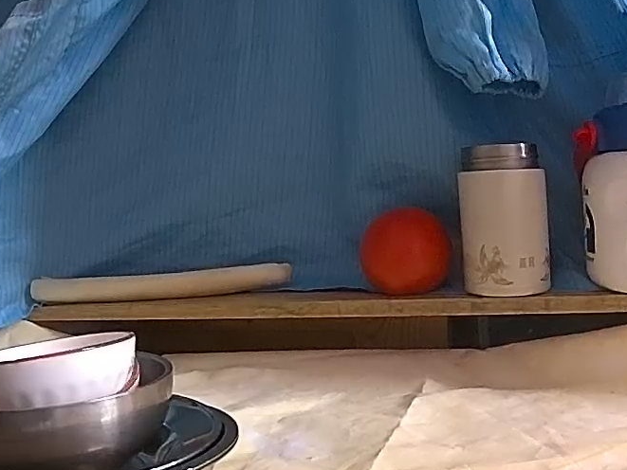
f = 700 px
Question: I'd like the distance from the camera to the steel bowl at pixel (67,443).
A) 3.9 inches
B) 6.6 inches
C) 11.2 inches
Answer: C)

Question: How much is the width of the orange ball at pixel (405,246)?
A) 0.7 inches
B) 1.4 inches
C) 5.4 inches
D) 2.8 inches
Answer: D)

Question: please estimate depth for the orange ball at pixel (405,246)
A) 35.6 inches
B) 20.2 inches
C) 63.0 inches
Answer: B)

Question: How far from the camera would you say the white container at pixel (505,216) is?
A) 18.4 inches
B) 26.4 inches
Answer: A)

